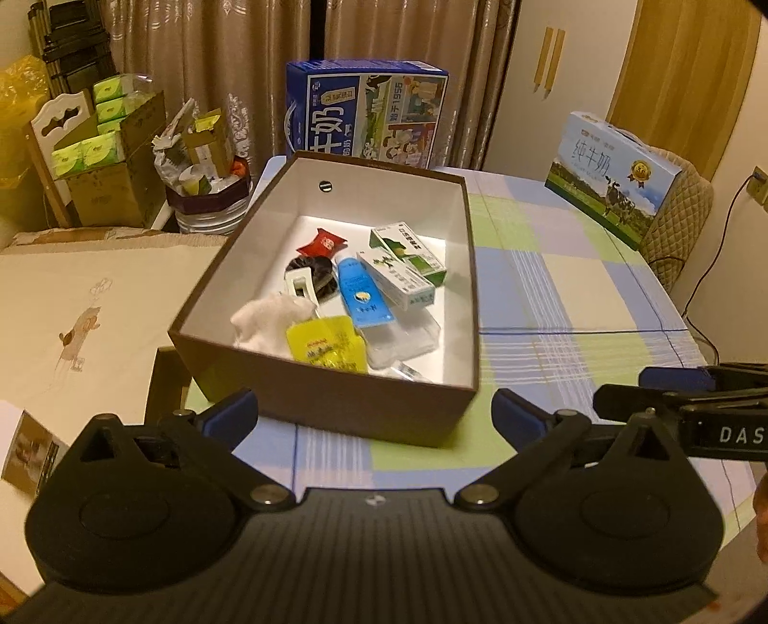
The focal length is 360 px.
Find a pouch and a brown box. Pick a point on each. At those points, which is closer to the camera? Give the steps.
Pouch: at (327, 347), depth ≈ 34.5 cm
Brown box: at (336, 408), depth ≈ 28.3 cm
Depths: 28.3 < 34.5
Closer: brown box
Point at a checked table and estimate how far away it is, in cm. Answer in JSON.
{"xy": [576, 298], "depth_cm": 49.5}
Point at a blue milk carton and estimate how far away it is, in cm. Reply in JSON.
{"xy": [370, 115], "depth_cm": 54.4}
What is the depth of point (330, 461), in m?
0.30
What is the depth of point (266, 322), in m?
0.32
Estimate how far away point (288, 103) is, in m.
0.52
